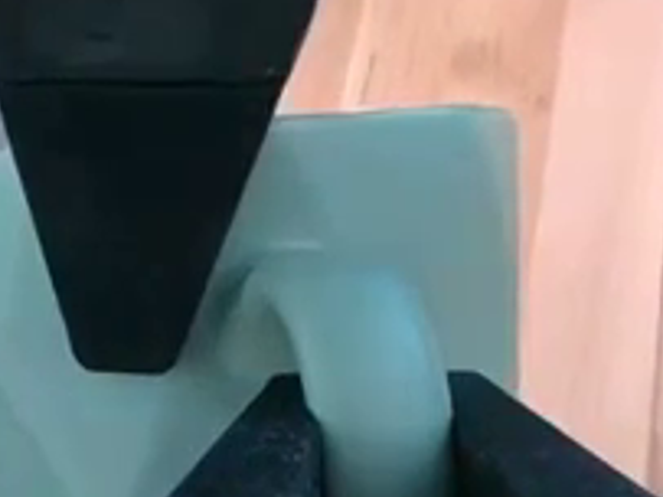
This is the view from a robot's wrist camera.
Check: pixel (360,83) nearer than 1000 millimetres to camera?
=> Yep.
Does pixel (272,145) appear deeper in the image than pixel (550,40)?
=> Nope.
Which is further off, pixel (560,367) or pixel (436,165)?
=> Pixel (560,367).
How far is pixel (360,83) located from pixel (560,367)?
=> 159 millimetres.
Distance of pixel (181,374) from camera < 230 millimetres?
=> Yep.
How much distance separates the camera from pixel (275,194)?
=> 120 millimetres.
